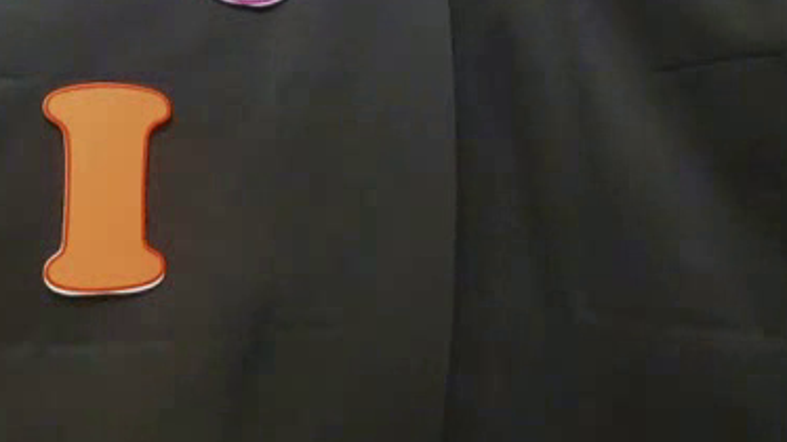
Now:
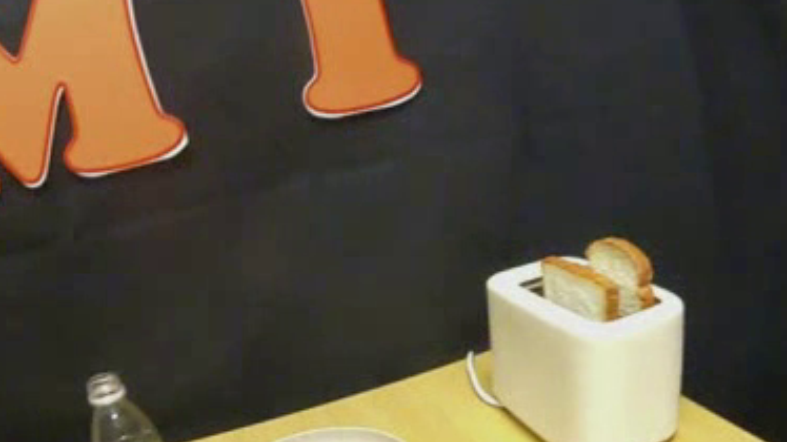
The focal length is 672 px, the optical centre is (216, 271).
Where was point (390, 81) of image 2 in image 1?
[133, 267]
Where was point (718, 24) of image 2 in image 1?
[495, 242]
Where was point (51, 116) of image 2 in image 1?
out of view
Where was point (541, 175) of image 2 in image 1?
[265, 369]
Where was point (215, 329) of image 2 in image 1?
out of view
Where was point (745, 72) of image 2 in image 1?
[509, 294]
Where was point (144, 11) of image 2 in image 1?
out of view
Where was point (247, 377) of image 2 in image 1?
out of view
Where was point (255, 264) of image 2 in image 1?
out of view
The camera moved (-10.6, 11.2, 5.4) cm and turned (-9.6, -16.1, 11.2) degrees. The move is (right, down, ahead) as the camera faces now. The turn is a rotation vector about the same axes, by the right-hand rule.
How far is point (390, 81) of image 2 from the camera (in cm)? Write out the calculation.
In image 1: (133, 267)
Lens distortion: too large to triangulate
Estimated depth ≈ 81.1 cm
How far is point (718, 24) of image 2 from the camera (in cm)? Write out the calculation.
In image 1: (495, 242)
Lens distortion: too large to triangulate
Estimated depth ≈ 72.3 cm
